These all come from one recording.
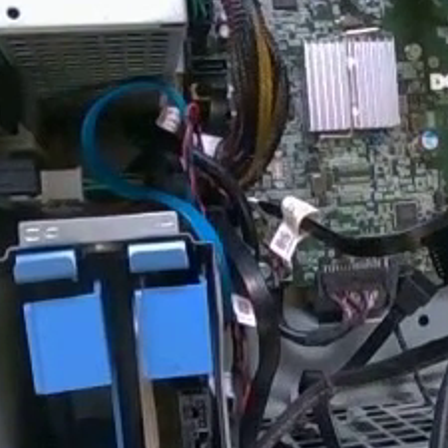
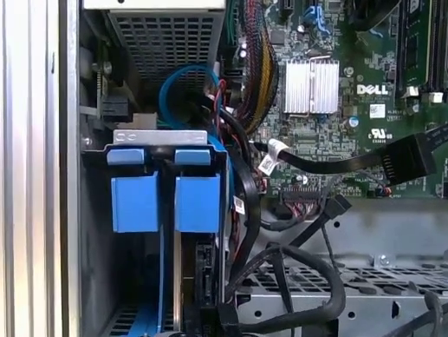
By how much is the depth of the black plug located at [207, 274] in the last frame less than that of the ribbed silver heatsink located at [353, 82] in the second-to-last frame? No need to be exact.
194 millimeters.
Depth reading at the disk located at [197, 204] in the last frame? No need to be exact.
Approximately 160 millimeters.
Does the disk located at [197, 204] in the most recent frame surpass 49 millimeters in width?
No.
